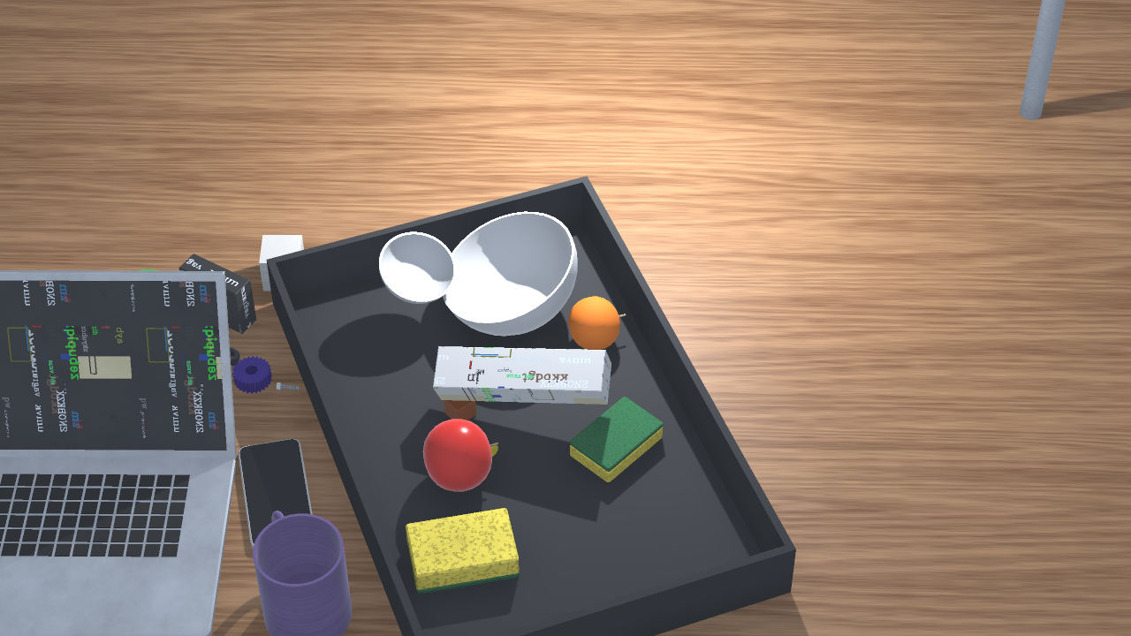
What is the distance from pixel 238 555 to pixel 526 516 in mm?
312

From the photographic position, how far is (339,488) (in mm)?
2351

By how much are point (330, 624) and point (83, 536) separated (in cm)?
30.4

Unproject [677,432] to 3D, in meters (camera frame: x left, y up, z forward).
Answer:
(-0.126, -0.129, 2.401)

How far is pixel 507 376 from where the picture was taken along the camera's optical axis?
7.722 ft

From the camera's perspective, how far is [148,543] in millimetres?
2285

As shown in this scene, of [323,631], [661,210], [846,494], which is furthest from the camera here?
[661,210]

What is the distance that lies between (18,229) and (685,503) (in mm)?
912

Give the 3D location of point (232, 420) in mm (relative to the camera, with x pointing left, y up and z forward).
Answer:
(366, -112, 2348)

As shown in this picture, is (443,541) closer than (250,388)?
Yes

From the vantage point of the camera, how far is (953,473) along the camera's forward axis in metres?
2.363

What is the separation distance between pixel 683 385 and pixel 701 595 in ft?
0.957

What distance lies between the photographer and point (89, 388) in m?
2.334

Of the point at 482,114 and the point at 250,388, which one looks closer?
the point at 250,388

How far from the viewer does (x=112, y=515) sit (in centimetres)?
231.1

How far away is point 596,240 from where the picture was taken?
8.481 ft

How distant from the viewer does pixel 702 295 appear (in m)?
2.550
